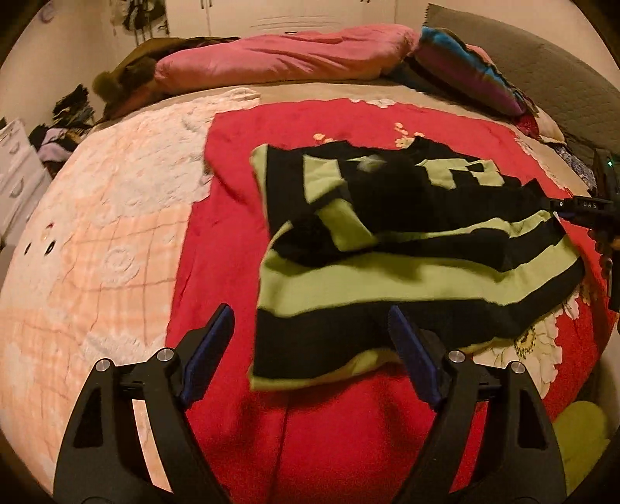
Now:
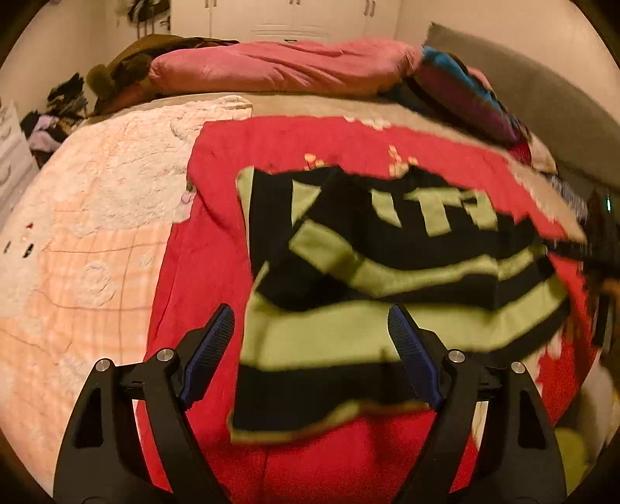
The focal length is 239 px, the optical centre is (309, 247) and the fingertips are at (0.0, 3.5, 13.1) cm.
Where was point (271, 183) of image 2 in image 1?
[284, 158]
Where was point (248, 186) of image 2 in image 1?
[263, 161]
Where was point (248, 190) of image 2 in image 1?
[263, 165]
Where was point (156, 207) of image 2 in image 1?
[176, 191]
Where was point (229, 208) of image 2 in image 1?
[246, 184]
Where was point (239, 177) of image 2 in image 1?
[253, 154]
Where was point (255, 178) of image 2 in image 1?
[269, 155]
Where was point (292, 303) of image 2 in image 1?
[307, 258]
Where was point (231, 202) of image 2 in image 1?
[247, 179]
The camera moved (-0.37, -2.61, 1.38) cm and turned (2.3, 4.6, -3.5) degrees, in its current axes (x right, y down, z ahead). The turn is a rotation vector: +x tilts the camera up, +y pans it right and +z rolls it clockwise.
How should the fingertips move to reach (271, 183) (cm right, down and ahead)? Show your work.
In image 1: (284, 158)
Lens distortion: too large to triangulate
Depth by eye ≈ 23.8 cm
Right of the camera ≈ -3.9 cm
Down from the camera ≈ -6.6 cm
From the fingertips = (right, down, depth) - fingertips = (-3.9, -6.6, 23.8) - (0.0, 3.5, 13.1) = (-3.9, -10.1, 10.7) cm
Would the fingertips close on that exact spot? no
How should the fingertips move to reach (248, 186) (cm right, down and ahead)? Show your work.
In image 1: (263, 161)
Lens distortion: too large to triangulate
Depth by eye ≈ 22.8 cm
Right of the camera ≈ -6.1 cm
Down from the camera ≈ -6.1 cm
From the fingertips = (right, down, depth) - fingertips = (-6.1, -6.1, 22.8) - (0.0, 3.5, 13.1) = (-6.1, -9.6, 9.7) cm
Would the fingertips close on that exact spot? no
